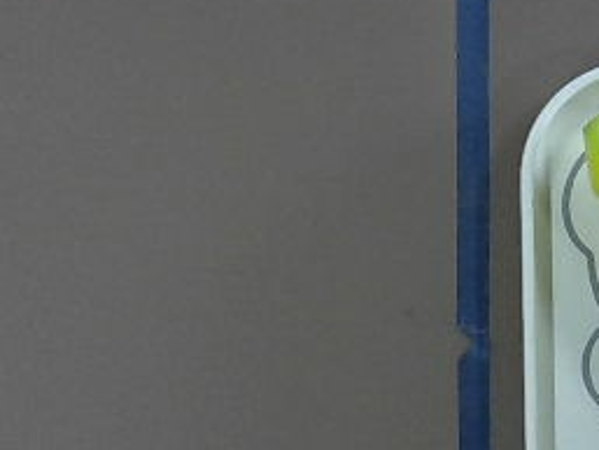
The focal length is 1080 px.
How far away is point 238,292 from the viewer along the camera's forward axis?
333 mm

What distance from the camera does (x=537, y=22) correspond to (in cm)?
33.0

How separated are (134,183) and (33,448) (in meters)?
0.087

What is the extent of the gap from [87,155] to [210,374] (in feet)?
0.251

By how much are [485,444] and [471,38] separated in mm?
125

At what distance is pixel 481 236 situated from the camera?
33.2 centimetres

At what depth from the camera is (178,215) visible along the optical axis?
1.092 ft

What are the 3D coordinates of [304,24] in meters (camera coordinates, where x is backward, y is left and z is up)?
(-0.330, -0.002, 0.061)

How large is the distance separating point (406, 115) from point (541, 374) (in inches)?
3.51

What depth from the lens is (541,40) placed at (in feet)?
1.083

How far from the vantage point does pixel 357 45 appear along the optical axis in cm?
33.0

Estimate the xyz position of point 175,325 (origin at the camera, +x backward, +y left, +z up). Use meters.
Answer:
(-0.334, 0.038, -0.031)

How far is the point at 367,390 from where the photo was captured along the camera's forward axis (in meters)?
0.334

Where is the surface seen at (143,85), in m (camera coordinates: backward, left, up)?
(-0.332, 0.047, 0.042)

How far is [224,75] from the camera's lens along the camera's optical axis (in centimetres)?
33.1

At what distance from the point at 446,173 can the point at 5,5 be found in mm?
142

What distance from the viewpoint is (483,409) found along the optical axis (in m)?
0.334

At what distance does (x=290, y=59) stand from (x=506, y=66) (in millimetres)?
66
